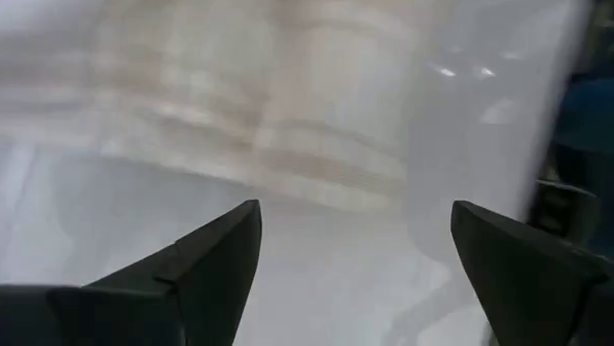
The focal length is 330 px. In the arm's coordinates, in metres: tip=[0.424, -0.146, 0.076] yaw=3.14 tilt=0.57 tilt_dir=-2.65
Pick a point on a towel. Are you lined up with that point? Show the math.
Towel: pixel (232, 109)
Spot straight below the gripper: (278, 190)
Error right in the picture ≈ -0.023 m
Error up in the picture ≈ 0.041 m
Picture right, in the arm's axes = (cos(yaw), sin(yaw)) = (cos(3.14), sin(3.14)) = (-1.000, 0.002)
Picture up, in the arm's axes = (-sin(yaw), cos(yaw)) = (-0.002, -1.000)
Move = error right * picture right + error up * picture up = -0.023 * (-1.000, 0.002) + 0.041 * (-0.002, -1.000) = (0.023, -0.041) m
Target = tip + move = (0.424, -0.146) + (0.023, -0.041) = (0.447, -0.187) m
Distance to move = sqrt(0.023^2 + (-0.041)^2) = 0.047 m
Lined up (within 0.02 m)? 0.047 >= 0.02, so no
